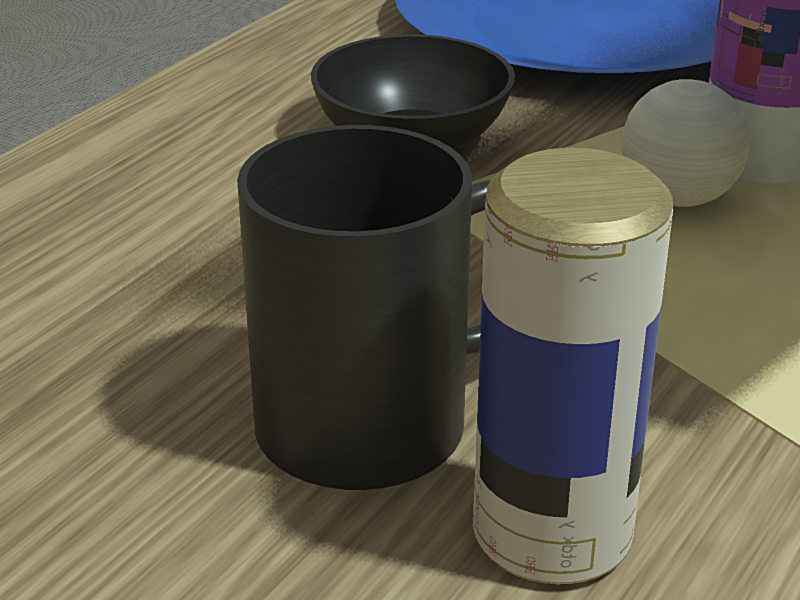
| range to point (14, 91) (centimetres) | 282.8 |
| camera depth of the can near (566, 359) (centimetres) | 40.2 |
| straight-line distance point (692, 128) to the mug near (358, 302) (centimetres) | 23.5 |
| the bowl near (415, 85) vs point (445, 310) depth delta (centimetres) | 27.5 |
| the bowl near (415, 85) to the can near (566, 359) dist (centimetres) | 36.9 |
